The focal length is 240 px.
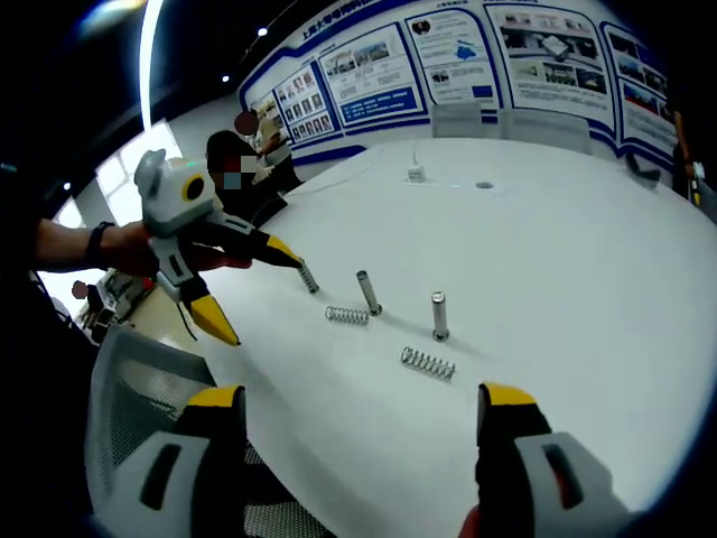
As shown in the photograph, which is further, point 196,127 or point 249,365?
point 196,127

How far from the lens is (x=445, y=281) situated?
0.276 meters

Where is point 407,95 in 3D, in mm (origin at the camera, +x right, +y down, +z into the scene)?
(440, -1795, 1790)

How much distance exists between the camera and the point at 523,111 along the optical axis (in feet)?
2.012

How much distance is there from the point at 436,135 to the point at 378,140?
3.109 ft

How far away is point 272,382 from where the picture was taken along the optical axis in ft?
0.767

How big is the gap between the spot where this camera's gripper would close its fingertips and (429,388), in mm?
90

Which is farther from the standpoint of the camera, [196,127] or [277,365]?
[196,127]

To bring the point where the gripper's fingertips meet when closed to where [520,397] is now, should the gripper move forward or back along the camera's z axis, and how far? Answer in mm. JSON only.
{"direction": "back", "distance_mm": 48}

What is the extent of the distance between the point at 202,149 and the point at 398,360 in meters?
4.798

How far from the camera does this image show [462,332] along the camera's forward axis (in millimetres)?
218

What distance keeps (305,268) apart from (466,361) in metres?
0.226

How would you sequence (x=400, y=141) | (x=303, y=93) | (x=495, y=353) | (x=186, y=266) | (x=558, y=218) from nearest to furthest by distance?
(x=186, y=266) → (x=495, y=353) → (x=558, y=218) → (x=400, y=141) → (x=303, y=93)

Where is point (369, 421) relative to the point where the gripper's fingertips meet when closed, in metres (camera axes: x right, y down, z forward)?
(0.002, 0.064, 0.052)

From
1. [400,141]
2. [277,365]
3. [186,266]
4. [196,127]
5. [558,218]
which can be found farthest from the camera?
[196,127]

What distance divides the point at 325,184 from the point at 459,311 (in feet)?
2.234

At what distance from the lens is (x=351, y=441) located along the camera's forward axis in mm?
167

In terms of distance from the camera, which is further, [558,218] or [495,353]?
[558,218]

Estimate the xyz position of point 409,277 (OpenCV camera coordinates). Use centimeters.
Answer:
(6.1, 0.0, 30.1)

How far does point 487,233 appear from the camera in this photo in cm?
32.1

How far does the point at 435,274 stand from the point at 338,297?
0.425 feet

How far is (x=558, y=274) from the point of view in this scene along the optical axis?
0.222m

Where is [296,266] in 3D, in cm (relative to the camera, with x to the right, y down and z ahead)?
(-7.4, -1.3, 25.4)

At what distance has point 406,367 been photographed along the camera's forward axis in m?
0.209

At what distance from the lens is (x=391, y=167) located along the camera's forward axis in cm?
70.5

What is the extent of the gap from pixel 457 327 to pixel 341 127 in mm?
3076

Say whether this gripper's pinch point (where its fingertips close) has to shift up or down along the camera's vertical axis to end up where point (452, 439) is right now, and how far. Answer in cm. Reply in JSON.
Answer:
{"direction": "down", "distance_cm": 6.7}
